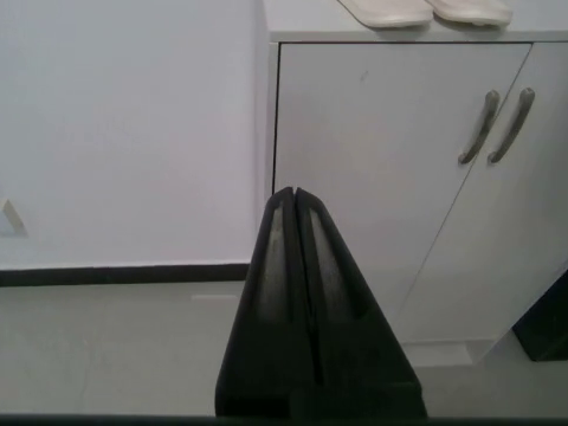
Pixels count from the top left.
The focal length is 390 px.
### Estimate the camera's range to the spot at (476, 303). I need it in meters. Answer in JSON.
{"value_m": 0.64}

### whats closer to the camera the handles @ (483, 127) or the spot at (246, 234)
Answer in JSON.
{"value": "handles @ (483, 127)"}

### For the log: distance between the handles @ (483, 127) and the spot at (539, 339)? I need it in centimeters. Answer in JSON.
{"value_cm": 64}

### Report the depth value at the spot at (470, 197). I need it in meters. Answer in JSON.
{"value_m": 0.46}

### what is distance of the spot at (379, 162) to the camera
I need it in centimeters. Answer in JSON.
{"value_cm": 41}

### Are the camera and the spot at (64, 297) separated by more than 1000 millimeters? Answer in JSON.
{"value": false}

